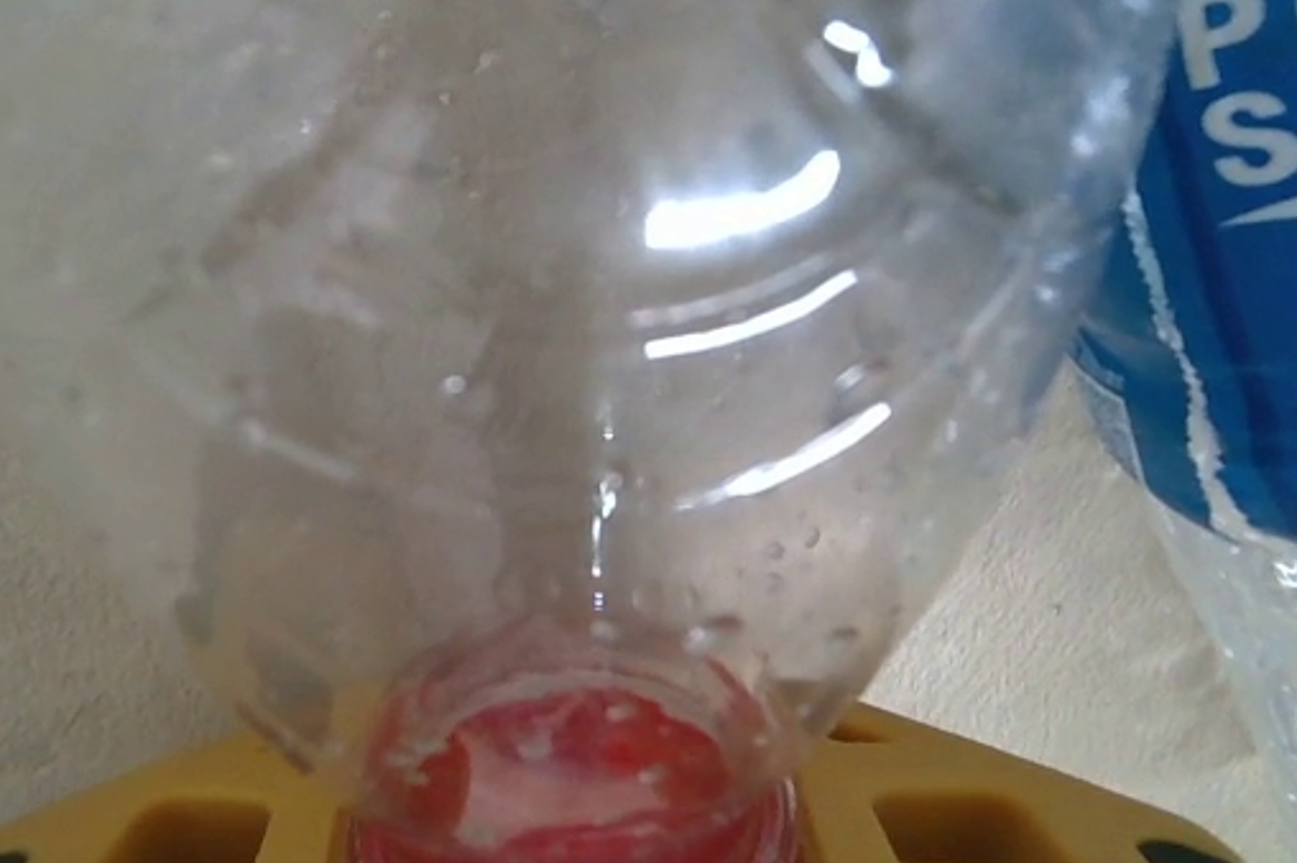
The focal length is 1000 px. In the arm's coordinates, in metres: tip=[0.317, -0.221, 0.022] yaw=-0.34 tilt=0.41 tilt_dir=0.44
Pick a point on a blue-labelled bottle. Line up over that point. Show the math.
Blue-labelled bottle: pixel (1262, 197)
Going straight down, the gripper lands at: (570, 732)
Gap right in the picture ≈ 0.032 m
Gap up in the picture ≈ 0.051 m
Picture right, in the arm's axes = (cos(yaw), sin(yaw)) = (cos(-0.34), sin(-0.34)) = (0.943, -0.333)
Picture up, in the arm's axes = (-sin(yaw), cos(yaw)) = (0.333, 0.943)
Move = gap right · picture right + gap up · picture up = 0.032 · (0.943, -0.333) + 0.051 · (0.333, 0.943) = (0.047, 0.037) m
Target = tip + move = (0.317, -0.221) + (0.047, 0.037) = (0.364, -0.184) m
Distance to move = √(0.047² + 0.037²) = 0.060 m
Lined up already (within 0.02 m)? 0.060 ≥ 0.02, so no
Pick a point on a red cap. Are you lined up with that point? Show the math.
Red cap: pixel (573, 848)
Going straight down, the gripper lands at: (570, 732)
Gap right in the picture ≈ -0.009 m
Gap up in the picture ≈ 0.010 m, after correcting for the viewing angle (in raw pixels, the point is below the landing spot)
Picture right, in the arm's axes = (cos(yaw), sin(yaw)) = (cos(-0.34), sin(-0.34)) = (0.943, -0.333)
Picture up, in the arm's axes = (-sin(yaw), cos(yaw)) = (0.333, 0.943)
Move = gap right · picture right + gap up · picture up = -0.009 · (0.943, -0.333) + 0.010 · (0.333, 0.943) = (-0.005, 0.012) m
Target = tip + move = (0.317, -0.221) + (-0.005, 0.012) = (0.312, -0.209) m
Distance to move = √((-0.005)² + 0.012²) = 0.013 m
Lined up (within 0.02 m)? 0.013 < 0.02, so yes
